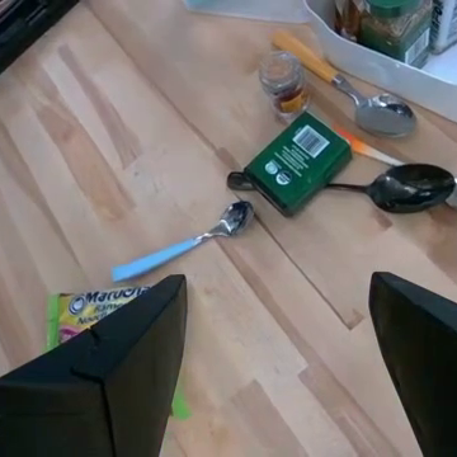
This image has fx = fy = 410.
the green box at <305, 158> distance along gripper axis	26.4 cm
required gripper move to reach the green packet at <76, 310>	17.1 cm to the left, 15.3 cm down, 23.6 cm forward
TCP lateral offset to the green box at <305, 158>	3.8 cm to the right
